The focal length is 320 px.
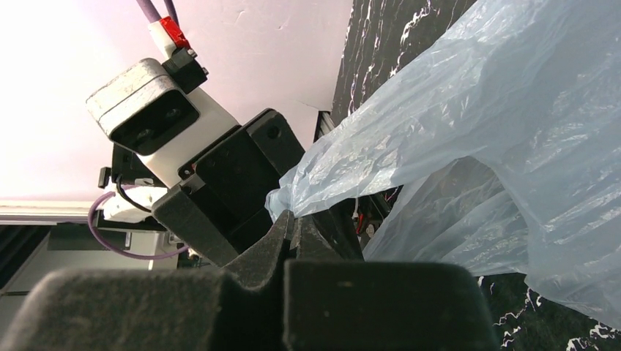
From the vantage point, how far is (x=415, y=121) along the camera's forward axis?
127mm

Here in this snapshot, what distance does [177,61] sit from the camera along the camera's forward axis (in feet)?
0.52

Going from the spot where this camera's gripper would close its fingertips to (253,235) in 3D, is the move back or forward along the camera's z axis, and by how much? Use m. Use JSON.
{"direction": "forward", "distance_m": 0.047}

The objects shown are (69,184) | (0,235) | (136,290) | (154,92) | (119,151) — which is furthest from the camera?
(0,235)

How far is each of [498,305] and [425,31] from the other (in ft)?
0.96

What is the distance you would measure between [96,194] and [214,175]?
2.477ft

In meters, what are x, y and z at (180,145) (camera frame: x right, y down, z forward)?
(-0.078, -0.020, 0.189)

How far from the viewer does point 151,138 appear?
172 mm

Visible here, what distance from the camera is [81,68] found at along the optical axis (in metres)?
0.63

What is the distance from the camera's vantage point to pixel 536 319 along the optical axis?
0.702ft

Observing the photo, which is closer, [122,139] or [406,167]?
[406,167]

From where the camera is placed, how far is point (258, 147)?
0.19 metres

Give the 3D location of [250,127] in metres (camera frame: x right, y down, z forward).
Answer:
(-0.036, -0.030, 0.189)

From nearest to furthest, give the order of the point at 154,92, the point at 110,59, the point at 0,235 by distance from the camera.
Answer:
the point at 154,92
the point at 110,59
the point at 0,235

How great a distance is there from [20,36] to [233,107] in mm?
402

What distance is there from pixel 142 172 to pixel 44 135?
64.3 cm

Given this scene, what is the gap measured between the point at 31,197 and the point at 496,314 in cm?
96.5

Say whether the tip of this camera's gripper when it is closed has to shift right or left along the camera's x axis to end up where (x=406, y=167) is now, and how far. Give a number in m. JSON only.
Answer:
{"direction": "right", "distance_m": 0.046}

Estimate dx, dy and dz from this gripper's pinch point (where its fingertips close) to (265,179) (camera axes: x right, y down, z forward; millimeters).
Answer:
(-20, -17, 47)

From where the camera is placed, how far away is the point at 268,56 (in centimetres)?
67.2

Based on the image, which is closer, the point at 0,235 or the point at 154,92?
the point at 154,92

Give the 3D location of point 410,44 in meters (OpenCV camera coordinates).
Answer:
(0.123, -0.166, 0.390)

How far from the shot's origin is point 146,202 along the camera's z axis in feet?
1.29

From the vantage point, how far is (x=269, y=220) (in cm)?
19.8

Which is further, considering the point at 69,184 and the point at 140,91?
the point at 69,184

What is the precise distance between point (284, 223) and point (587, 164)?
154mm

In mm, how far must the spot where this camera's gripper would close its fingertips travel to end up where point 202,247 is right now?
68
